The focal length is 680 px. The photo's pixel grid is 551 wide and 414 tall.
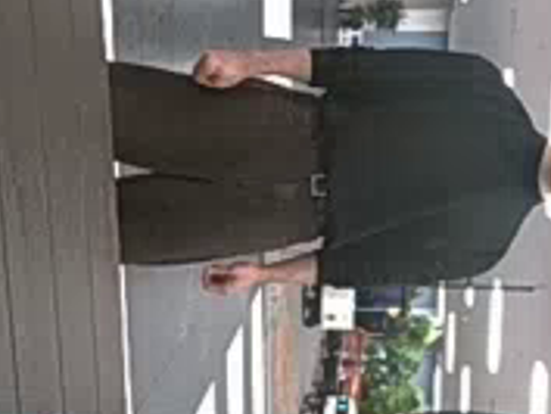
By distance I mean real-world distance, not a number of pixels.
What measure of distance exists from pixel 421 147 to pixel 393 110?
92mm

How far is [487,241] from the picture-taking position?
4.399 ft

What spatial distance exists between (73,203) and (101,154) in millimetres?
92

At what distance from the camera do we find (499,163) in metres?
1.30

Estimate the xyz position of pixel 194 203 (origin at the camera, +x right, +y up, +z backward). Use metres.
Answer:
(-0.150, 0.008, -1.294)

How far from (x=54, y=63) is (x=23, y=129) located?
9.9cm

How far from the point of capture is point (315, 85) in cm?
133.4

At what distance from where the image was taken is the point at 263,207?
4.270ft

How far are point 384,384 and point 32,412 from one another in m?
5.45

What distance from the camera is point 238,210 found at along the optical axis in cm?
129.7

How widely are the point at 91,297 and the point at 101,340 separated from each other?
67mm

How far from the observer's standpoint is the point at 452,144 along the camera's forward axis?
1300mm

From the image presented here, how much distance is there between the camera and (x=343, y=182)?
4.355 ft

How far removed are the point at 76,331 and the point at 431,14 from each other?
5474 millimetres

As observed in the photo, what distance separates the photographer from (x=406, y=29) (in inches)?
226.60

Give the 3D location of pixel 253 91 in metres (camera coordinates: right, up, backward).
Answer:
(-0.040, 0.222, -1.290)

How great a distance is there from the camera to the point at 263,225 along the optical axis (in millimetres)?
1315

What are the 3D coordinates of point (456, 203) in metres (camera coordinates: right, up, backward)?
(0.356, 0.007, -1.310)
